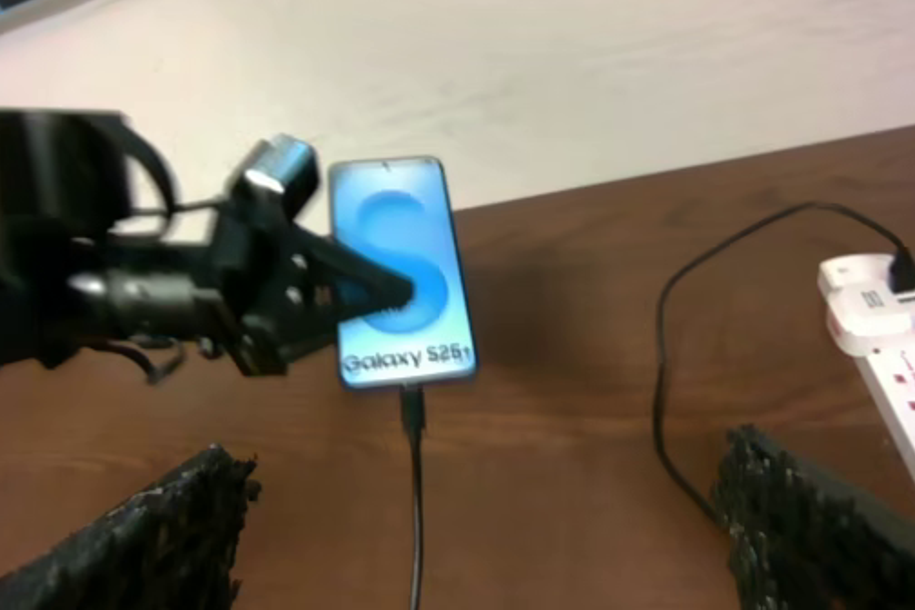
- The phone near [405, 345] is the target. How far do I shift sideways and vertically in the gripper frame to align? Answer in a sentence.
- In the end effector's frame, pointing the fingers straight at the phone near [405, 345] calls for a shift of 3.2 centimeters left and 9.3 centimeters down.
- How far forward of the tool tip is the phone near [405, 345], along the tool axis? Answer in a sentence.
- In the gripper's forward direction, the gap from the tips to the phone near [405, 345] measures 20.4 centimeters.
